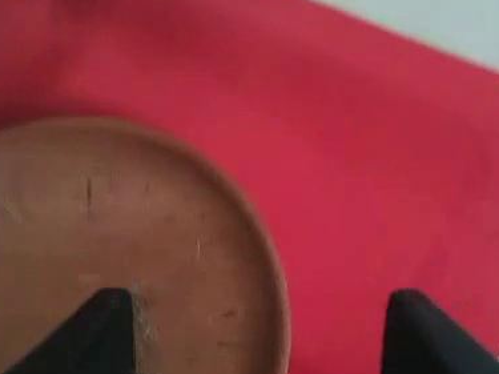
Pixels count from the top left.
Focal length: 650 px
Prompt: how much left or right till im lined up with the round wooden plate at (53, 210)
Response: I'd say 0.073 metres left.

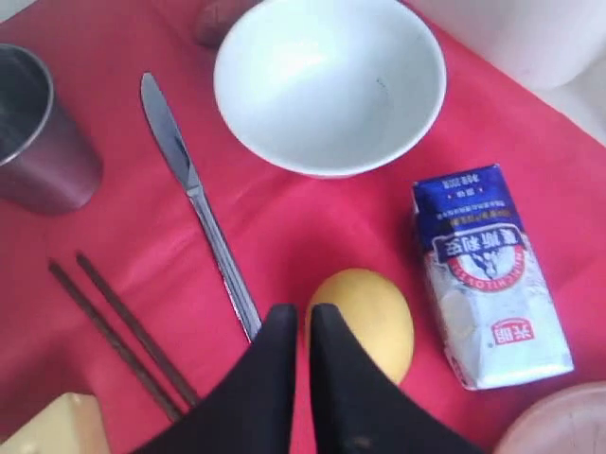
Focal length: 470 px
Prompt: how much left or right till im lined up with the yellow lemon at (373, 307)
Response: I'd say 0.033 metres right.

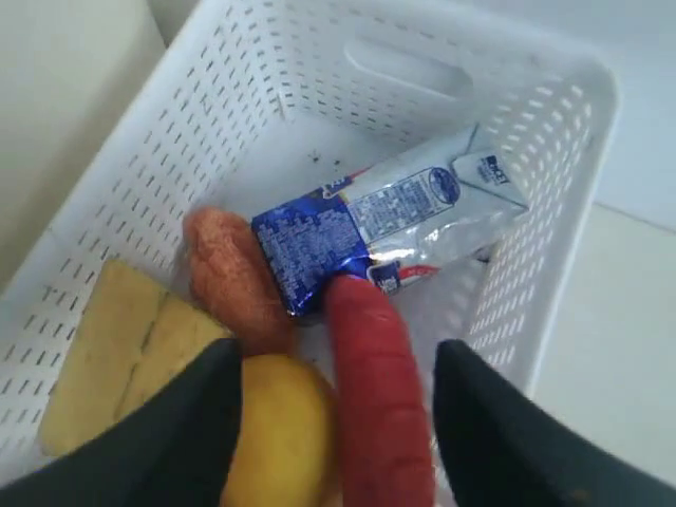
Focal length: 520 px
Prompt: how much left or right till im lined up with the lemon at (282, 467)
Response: I'd say 0.018 metres left.

